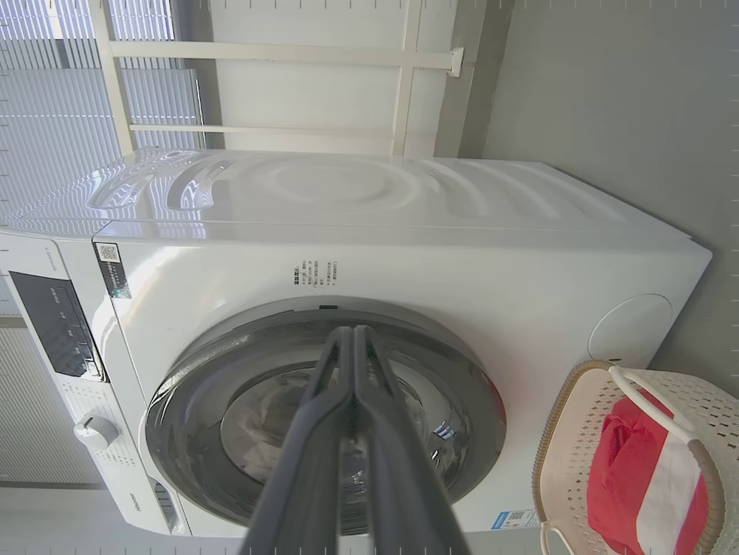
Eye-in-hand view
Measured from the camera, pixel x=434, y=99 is 101.9 centimetres away.
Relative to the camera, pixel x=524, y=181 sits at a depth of 54.9 centimetres.
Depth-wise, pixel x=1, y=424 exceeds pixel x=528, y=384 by 87.2 centimetres.
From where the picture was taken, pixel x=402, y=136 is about 101.1 centimetres away.
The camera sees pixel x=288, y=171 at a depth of 52.1 centimetres.
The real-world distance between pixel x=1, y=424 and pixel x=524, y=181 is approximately 201.7 centimetres.
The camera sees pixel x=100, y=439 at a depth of 47.5 centimetres.
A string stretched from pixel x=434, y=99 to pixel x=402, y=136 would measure 13.3 centimetres.
